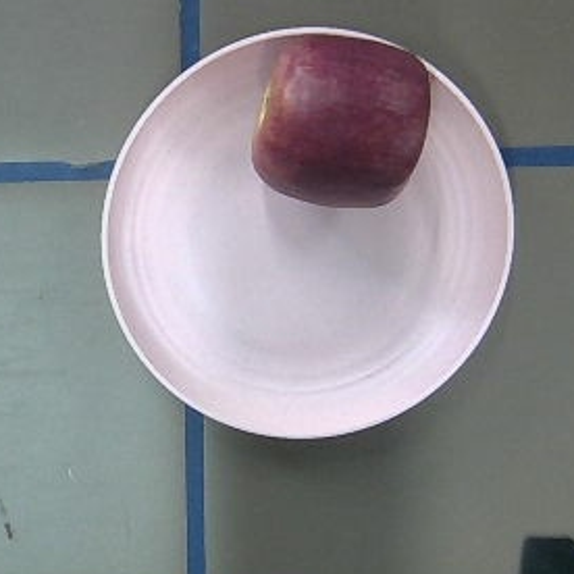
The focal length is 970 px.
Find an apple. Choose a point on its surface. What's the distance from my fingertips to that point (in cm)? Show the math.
Where the fingertips would meet: at (224, 565), depth: about 15.9 cm
Apple: at (342, 123), depth: about 40.2 cm
Forward = object depth - fingertip depth = 40.2 - 15.9 = 24.3 cm
Right of the fingertips: about 6.6 cm
Down from the fingertips: about -12.4 cm
Distance = sqrt(forward^2 + right^2 + down^2) = sqrt(24.3^2 + 6.6^2 + (-12.4)^2) = 28.1 cm
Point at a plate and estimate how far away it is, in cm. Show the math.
Location: (292, 317)
Opposite edges: (164, 90), (450, 376)
Apparent span = sqrt((450 - 164)^2 + (376 - 90)^2) = 404 px
Physical span: about 19.7 cm
Distance from the camera = focal length * physical span / apparent span = 970 * 19.7 / 404 = 47.3 cm
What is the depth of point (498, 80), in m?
0.477
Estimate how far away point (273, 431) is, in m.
0.489
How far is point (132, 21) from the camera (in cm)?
47.5
